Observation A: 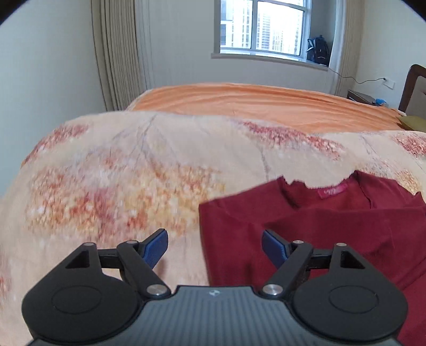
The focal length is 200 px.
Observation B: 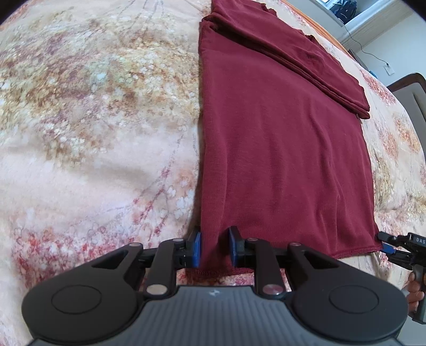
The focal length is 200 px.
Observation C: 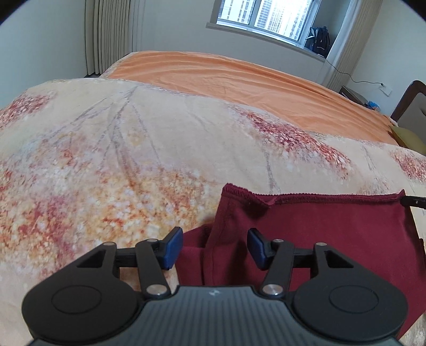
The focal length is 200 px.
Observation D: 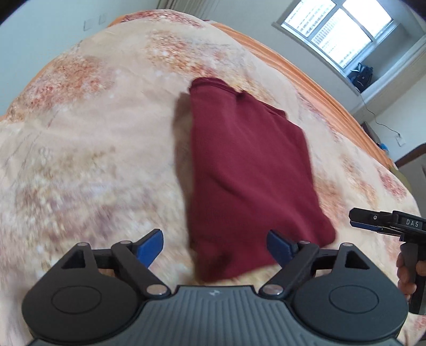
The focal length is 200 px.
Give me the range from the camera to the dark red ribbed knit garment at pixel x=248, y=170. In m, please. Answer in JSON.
{"result_m": 0.234}
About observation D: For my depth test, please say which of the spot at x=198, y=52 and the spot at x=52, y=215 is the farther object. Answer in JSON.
{"result": "spot at x=198, y=52"}
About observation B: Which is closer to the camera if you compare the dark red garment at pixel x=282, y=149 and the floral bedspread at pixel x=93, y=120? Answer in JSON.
{"result": "floral bedspread"}
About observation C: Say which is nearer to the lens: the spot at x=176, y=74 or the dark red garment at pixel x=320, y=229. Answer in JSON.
{"result": "dark red garment at pixel x=320, y=229"}
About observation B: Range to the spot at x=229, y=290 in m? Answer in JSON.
{"result_m": 0.062}
